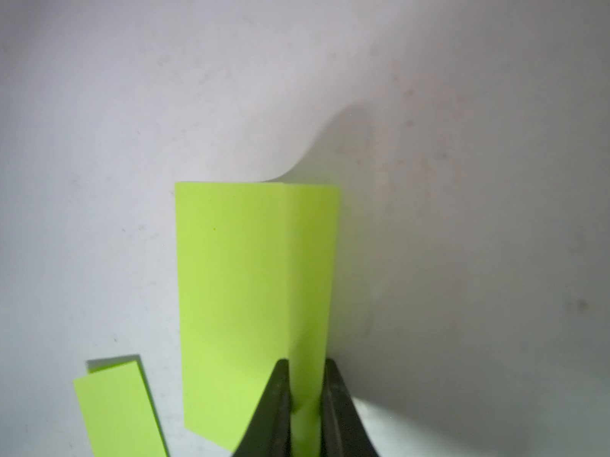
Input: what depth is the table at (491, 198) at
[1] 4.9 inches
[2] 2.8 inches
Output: 2
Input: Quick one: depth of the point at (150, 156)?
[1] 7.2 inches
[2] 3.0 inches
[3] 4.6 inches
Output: 3
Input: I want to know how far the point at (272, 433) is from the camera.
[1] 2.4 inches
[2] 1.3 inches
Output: 1
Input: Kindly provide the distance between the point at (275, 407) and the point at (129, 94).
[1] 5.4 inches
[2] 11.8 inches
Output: 1
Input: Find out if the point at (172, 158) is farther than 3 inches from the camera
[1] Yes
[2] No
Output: 1
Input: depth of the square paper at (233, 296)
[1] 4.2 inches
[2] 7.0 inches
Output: 1
